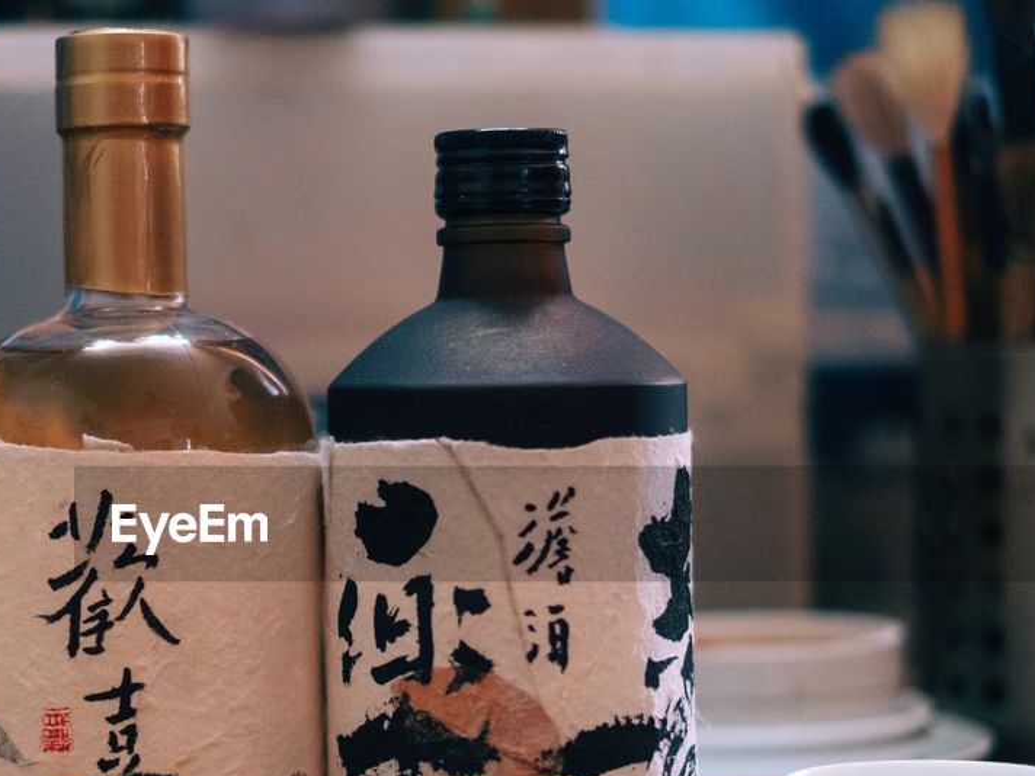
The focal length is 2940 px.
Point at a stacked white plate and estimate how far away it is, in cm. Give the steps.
Position in the image: (807, 704)
Edge pixels: (697, 704), (983, 727)
Apparent size = sqrt((983 - 697)^2 + (727 - 704)^2) = 287 px
Real size: about 8.0 cm
Depth = focal length * real size / apparent size = 2940 * 8.0 / 287 = 82.0 cm
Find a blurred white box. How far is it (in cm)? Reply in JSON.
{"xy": [352, 204], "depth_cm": 93.4}
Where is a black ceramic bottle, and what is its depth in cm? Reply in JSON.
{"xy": [506, 397], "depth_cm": 65.5}
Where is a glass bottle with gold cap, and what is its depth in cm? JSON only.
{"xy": [121, 611], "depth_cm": 66.8}
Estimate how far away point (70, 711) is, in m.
0.669
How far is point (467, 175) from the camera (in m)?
0.667
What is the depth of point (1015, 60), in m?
0.815
